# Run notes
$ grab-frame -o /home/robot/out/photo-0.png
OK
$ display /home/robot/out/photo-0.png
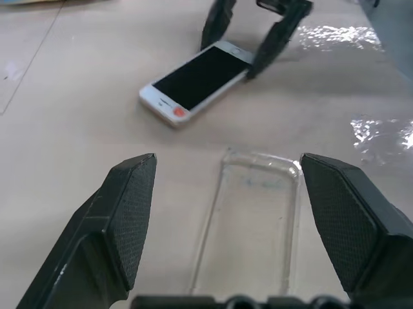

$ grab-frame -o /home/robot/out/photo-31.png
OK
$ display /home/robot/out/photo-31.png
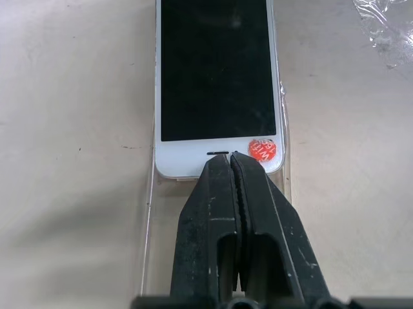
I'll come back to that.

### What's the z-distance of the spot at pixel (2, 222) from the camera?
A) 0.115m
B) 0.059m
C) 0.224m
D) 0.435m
A)

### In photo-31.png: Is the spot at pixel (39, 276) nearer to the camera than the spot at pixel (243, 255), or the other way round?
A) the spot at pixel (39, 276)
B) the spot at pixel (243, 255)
B)

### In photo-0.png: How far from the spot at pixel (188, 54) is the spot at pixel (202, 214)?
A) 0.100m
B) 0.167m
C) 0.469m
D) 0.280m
B)

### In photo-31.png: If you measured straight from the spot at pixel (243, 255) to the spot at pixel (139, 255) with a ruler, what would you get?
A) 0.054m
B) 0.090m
A)

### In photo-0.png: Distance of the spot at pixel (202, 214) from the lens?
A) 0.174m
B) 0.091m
A)

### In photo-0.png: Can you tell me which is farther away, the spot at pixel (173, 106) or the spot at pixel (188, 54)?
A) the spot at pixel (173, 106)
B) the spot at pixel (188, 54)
B)

